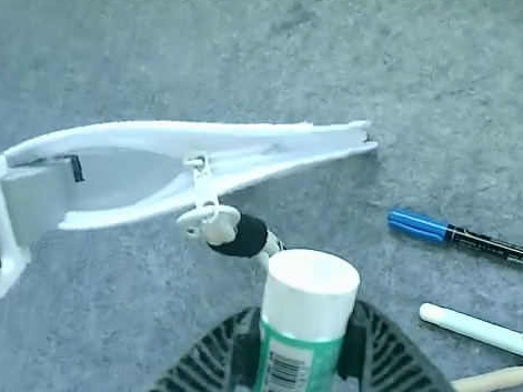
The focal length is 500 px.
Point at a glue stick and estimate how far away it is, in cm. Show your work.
Location: (308, 279)
Edges: (259, 367), (333, 380)
Apparent span = √((333 − 259)² + (380 − 367)²) = 75 px
Real span ≈ 1.8 cm
Distance from the camera = focal length × real span / apparent span = 500 × 1.8 / 75 = 12.0 cm
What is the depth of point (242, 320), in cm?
12.2
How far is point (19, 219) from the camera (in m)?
0.162
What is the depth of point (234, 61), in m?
0.411
